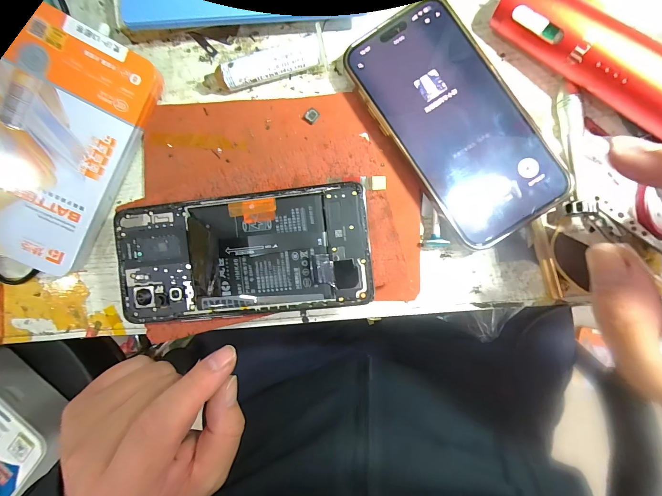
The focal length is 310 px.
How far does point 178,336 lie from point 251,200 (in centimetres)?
10.4

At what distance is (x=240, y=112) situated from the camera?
226 mm

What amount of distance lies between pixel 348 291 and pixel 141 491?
14.0 centimetres

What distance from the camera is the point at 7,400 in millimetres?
488

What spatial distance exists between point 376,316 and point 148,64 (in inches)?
9.48

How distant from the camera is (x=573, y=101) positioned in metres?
0.20

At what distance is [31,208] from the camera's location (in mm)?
214

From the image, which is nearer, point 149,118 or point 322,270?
point 322,270

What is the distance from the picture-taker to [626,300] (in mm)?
130

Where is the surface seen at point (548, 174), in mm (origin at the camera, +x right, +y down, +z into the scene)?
(137, -46, 192)

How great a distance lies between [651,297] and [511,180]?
0.312 ft

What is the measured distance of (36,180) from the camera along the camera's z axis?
21.1cm

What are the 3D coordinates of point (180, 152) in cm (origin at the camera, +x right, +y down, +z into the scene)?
(-11.2, -7.1, 22.8)

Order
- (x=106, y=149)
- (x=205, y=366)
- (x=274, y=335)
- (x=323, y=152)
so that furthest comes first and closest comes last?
(x=274, y=335), (x=106, y=149), (x=323, y=152), (x=205, y=366)

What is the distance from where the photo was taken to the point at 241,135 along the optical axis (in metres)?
0.22

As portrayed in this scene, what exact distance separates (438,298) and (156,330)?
19.6 centimetres

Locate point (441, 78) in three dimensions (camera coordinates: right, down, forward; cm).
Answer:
(7.2, -11.1, 20.1)

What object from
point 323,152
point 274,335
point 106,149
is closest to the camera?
point 323,152

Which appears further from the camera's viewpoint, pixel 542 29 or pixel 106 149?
pixel 106 149

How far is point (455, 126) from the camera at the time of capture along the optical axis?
0.20 metres

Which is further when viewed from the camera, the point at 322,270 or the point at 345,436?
the point at 345,436

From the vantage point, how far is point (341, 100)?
0.720 feet

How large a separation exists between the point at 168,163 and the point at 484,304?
9.90 inches
